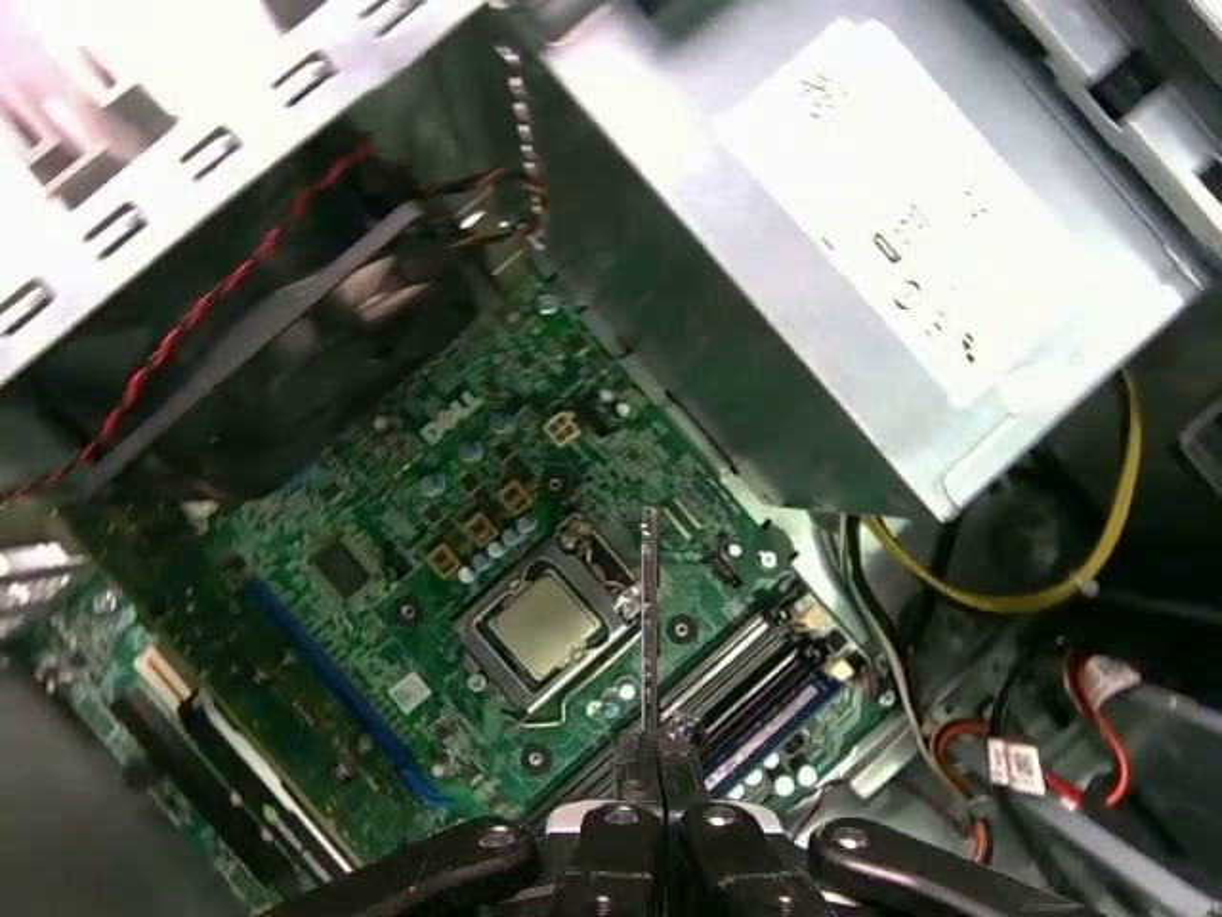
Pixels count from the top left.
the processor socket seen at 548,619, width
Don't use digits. two inches
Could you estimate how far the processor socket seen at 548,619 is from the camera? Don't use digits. eleven inches
